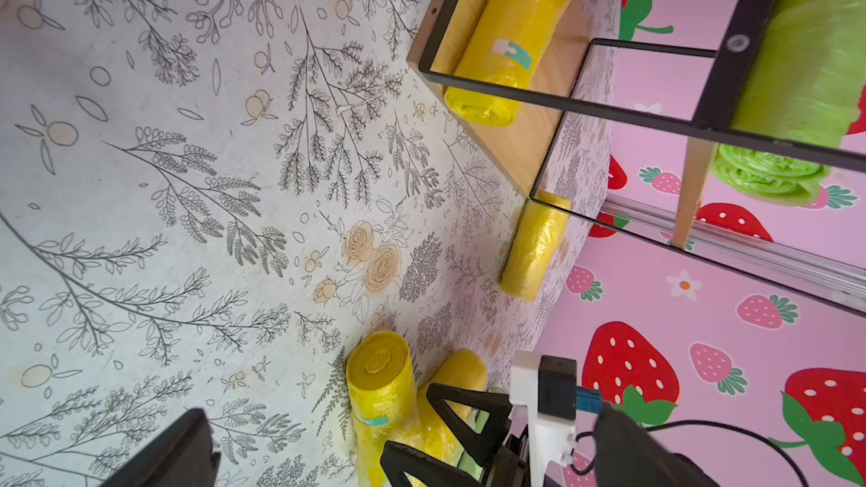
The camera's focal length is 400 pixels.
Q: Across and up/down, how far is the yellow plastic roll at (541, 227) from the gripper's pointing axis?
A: right by 158mm, then down by 160mm
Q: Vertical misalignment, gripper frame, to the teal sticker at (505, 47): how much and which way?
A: up by 53mm
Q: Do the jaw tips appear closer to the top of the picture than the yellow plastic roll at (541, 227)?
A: no
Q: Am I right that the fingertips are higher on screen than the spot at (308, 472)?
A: yes
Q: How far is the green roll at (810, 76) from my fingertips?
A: around 245mm
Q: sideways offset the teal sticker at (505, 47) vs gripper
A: right by 62mm
